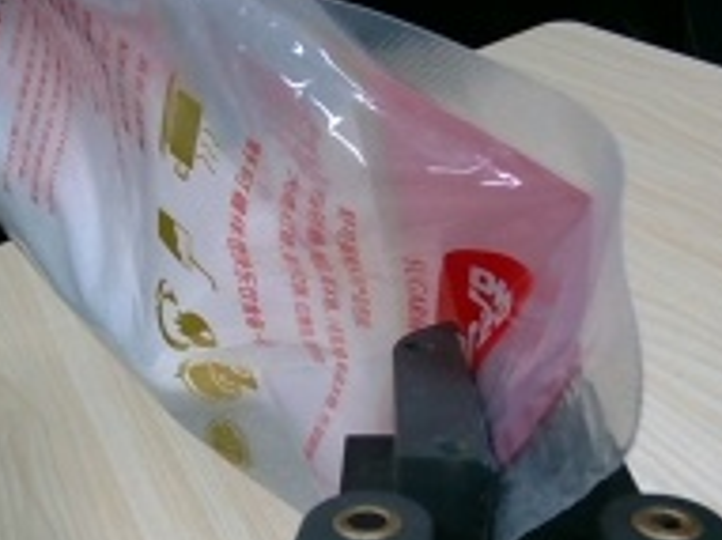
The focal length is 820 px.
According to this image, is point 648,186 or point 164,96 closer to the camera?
point 164,96

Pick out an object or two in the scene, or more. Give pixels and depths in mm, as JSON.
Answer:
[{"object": "bag", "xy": [247, 209], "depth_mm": 144}]

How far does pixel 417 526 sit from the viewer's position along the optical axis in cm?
6.9

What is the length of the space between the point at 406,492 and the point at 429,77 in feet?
0.237

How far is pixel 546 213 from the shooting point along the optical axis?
108mm

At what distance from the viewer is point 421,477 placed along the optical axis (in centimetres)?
7.7

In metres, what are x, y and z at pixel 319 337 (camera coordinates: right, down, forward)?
(-0.007, 0.012, 0.143)

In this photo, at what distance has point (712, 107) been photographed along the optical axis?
545 mm

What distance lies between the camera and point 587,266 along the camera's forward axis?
100 millimetres

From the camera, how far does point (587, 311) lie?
3.79 inches

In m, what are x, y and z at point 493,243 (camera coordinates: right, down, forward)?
(0.018, -0.004, 0.114)

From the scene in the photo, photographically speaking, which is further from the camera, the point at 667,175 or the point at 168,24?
the point at 667,175

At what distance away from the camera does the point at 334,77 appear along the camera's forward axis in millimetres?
124

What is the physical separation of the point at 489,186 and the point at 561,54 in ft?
1.932

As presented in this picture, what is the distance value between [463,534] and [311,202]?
0.068 m

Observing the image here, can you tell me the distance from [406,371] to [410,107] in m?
0.041

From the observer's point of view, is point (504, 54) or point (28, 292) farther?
point (504, 54)

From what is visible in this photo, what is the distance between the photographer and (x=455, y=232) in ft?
0.384
